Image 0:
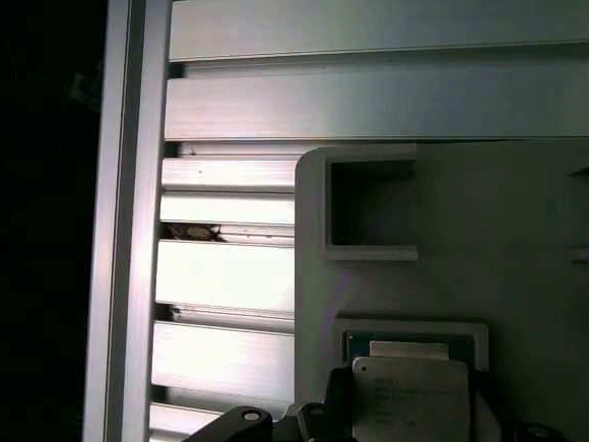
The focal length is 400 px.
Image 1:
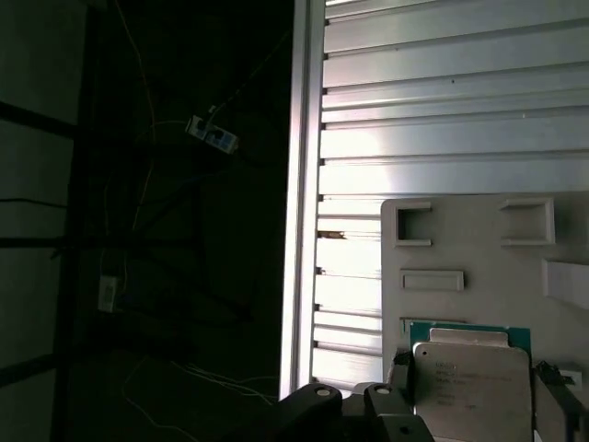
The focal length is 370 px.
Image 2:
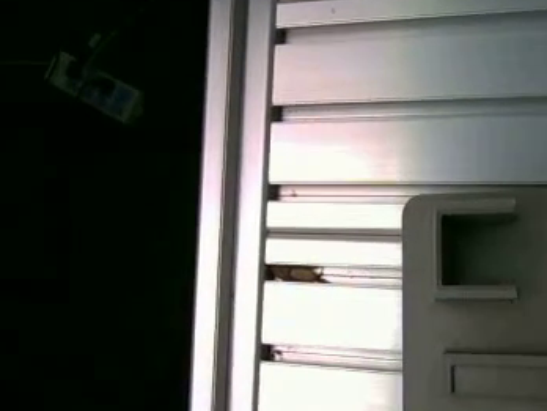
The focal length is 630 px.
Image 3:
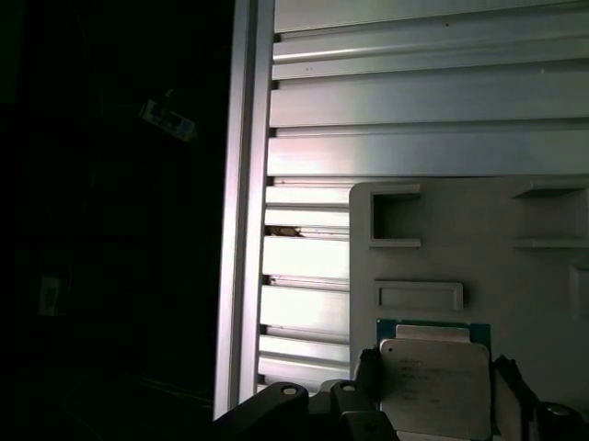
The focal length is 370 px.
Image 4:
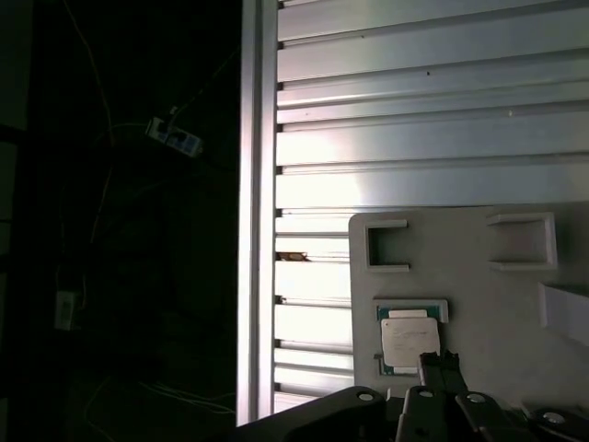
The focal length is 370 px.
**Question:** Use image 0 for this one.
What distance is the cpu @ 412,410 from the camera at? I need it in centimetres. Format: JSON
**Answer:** {"answer_cm": 14.7}

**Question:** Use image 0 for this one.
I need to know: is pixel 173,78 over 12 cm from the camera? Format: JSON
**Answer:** {"answer": true}

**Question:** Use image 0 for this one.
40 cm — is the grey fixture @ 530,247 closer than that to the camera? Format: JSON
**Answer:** {"answer": true}

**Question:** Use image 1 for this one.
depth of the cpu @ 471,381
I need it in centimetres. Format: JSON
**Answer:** {"answer_cm": 14.9}

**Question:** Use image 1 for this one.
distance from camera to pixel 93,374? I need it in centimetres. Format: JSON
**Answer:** {"answer_cm": 143.6}

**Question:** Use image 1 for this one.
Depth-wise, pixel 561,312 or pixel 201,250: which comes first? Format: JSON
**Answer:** {"answer": "pixel 561,312"}

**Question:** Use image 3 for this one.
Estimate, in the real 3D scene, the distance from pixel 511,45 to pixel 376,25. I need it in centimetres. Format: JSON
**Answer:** {"answer_cm": 9.0}

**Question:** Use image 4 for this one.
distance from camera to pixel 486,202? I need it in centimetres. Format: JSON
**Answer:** {"answer_cm": 28.4}

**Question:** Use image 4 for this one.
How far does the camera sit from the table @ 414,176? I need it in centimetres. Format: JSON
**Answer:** {"answer_cm": 29.9}

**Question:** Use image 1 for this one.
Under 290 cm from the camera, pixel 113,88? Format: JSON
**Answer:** {"answer": true}

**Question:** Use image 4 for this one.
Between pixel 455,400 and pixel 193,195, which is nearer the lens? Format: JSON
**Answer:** {"answer": "pixel 455,400"}

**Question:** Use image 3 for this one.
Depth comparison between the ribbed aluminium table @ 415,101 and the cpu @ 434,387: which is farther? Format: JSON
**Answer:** {"answer": "ribbed aluminium table"}

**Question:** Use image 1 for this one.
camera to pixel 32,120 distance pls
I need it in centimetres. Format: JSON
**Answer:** {"answer_cm": 129.4}

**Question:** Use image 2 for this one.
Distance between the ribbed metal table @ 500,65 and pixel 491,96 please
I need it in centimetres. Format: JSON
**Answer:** {"answer_cm": 1.4}

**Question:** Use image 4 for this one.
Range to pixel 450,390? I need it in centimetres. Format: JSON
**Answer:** {"answer_cm": 11.6}

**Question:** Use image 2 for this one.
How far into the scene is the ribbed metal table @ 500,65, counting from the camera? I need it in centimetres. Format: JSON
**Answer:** {"answer_cm": 27.2}

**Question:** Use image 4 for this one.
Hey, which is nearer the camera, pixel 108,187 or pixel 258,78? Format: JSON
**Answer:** {"answer": "pixel 258,78"}

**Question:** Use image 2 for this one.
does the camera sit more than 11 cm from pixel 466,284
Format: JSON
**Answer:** {"answer": true}

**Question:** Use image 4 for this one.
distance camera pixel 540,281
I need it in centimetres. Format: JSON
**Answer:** {"answer_cm": 26.7}

